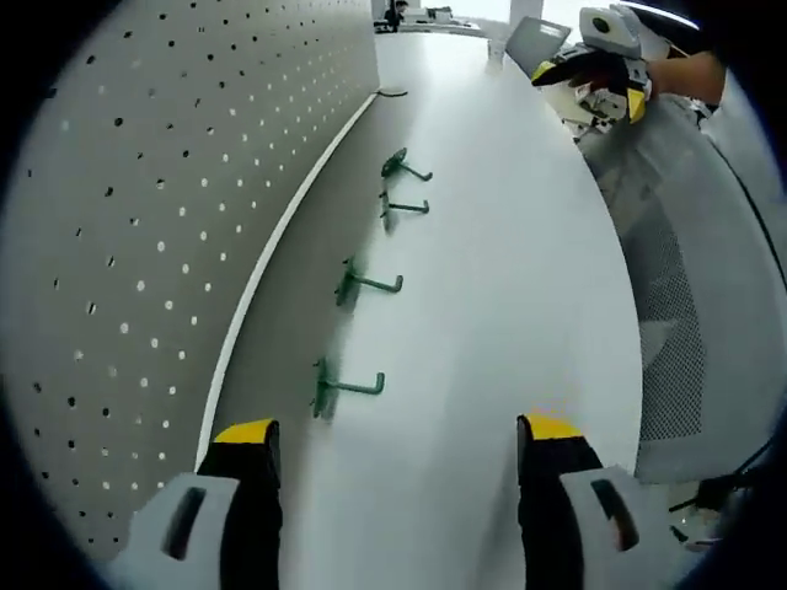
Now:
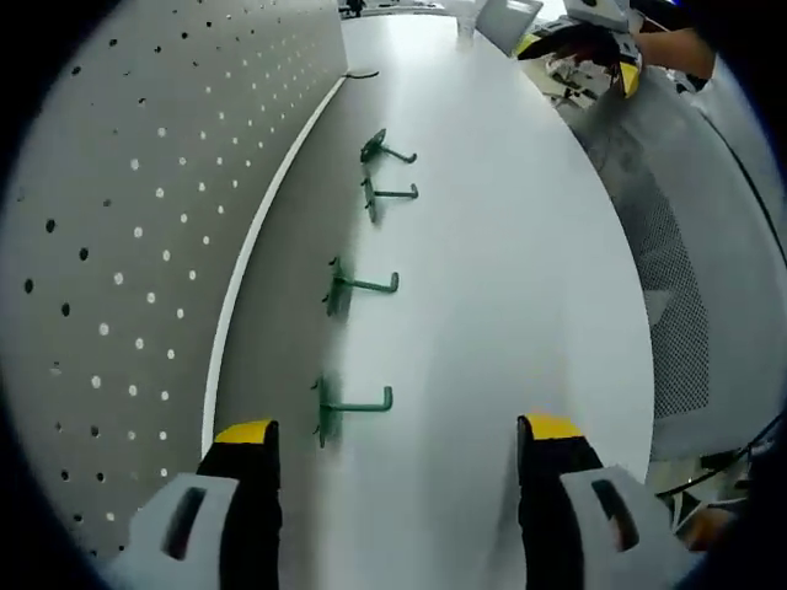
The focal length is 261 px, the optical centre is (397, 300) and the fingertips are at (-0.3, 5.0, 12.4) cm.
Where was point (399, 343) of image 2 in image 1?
[397, 336]
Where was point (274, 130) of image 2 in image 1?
[305, 141]
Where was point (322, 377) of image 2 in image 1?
[324, 358]
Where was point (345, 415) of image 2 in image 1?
[340, 392]
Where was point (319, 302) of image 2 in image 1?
[331, 293]
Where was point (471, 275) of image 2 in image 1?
[470, 283]
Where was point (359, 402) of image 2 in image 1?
[354, 383]
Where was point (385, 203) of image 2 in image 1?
[399, 214]
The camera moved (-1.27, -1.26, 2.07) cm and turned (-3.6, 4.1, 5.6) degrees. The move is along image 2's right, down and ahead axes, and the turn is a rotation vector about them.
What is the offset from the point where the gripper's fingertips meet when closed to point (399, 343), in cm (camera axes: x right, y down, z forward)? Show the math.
In image 1: (397, 336)
Lens distortion: small
Corrected for the turn = (397, 336) rotated by (3.6, -4.1, -5.6) degrees = (381, 320)
Disparity in y = 320 − 343 = -23 px
Pixels from centre = 320 − 300 = 20 px
Depth = (focal length × move down − pixels from centre × move ahead) ÷ disparity = (261 × (-1.26) − 20 × 2.07) ÷ (-23) = (-328.86 − 41.4) ÷ (-23) = -370.26 ÷ (-23) = 16.1 cm
Right of the camera = (x − centre x) × depth ÷ focal length = (399 − 397) × 16.1 ÷ 261 = 0.1 cm
Down from the camera = (y − centre y) × depth ÷ focal length = (343 − 300) × 16.1 ÷ 261 = 2.7 cm
Offset = (right, down, depth) − fingertips = (0.1, 2.7, 16.1) − (-0.3, 5.0, 12.4) = (0.4, -2.3, 3.7) cm
Between the fingers? no
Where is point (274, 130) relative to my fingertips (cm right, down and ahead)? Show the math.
In image 1: (305, 141)
Lens distortion: too large to triangulate
Estimated depth ≈ 18.9 cm
Right of the camera ≈ -11.7 cm
Down from the camera ≈ -16.2 cm
Offset = (right, down, depth) − fingertips = (-11.7, -16.2, 18.9) − (-0.3, 5.0, 12.4) = (-11.4, -21.2, 6.5) cm
Between the fingers? no
